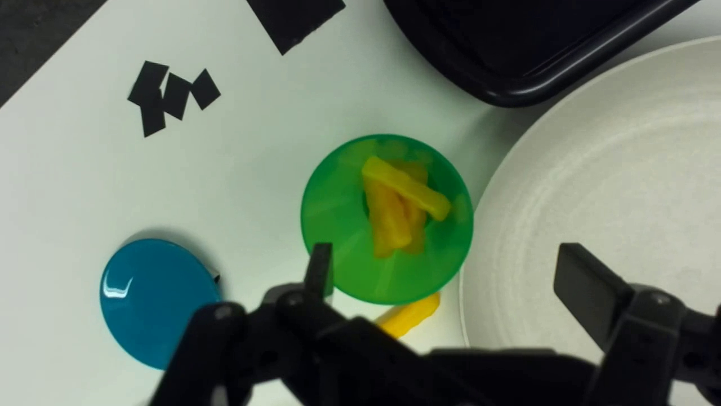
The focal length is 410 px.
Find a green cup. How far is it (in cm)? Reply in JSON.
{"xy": [343, 225], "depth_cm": 22.4}
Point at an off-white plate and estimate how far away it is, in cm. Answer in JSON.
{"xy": [619, 169], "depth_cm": 22.9}
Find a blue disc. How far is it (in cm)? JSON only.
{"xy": [158, 299], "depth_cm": 29.6}
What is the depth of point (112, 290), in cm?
30.2
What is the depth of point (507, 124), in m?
0.24
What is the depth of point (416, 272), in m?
0.21
